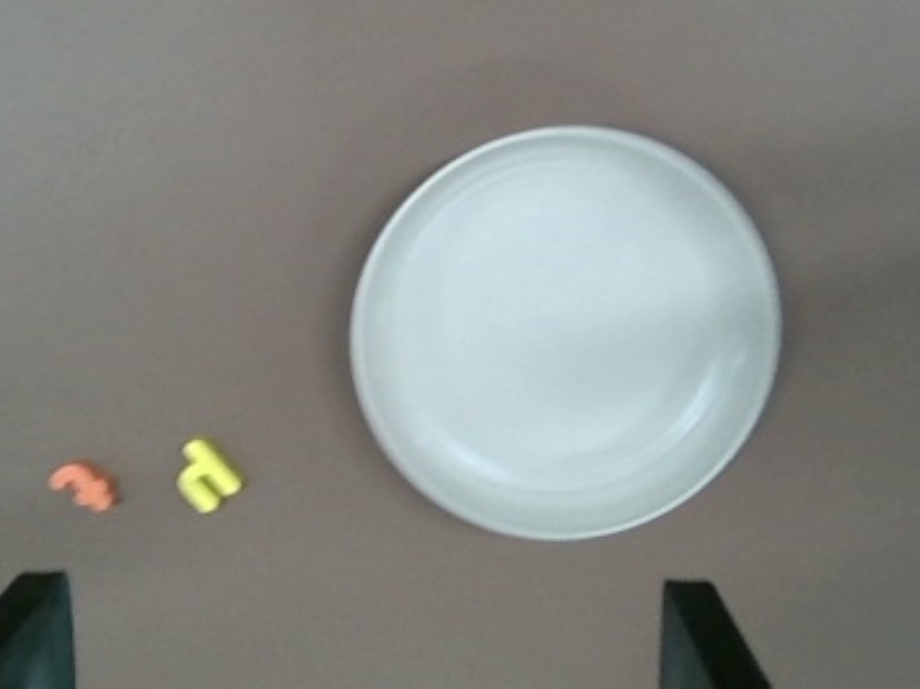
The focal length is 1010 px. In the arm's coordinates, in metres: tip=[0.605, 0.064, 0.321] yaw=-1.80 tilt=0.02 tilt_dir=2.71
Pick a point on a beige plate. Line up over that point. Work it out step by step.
Beige plate: at (566, 330)
Going straight down, the gripper lands at: (415, 272)
Gap right in the picture ≈ 0.073 m
Gap up in the picture ≈ -0.030 m
Picture right, in the arm's axes = (cos(yaw), sin(yaw)) = (cos(-1.80), sin(-1.80)) = (-0.227, -0.974)
Picture up, in the arm's axes = (-sin(yaw), cos(yaw)) = (0.974, -0.227)
Move = gap right × picture right + gap up × picture up = 0.073 × (-0.227, -0.974) + (-0.030) × (0.974, -0.227) = (-0.046, -0.064) m
New position = tip + move = (0.605, 0.064) + (-0.046, -0.064) = (0.559, 0.000) m
Distance to move = √((-0.046)² + (-0.064)²) = 0.079 m
Lined up already (within 0.02 m)? 0.079 ≥ 0.02, so no
